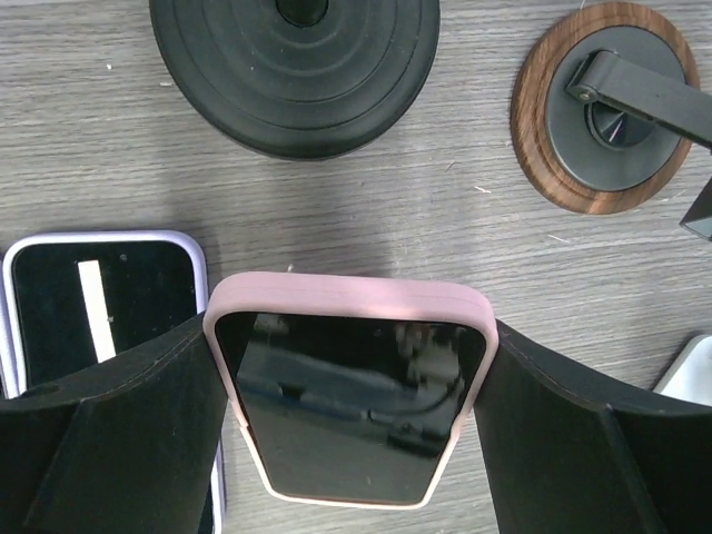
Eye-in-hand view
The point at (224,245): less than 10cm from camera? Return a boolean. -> false
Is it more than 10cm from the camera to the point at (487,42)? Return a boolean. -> true
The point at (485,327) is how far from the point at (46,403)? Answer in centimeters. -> 9.0cm
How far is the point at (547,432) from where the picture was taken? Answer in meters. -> 0.086m
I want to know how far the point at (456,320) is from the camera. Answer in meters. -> 0.107m
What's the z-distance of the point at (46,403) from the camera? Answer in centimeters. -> 6.4cm
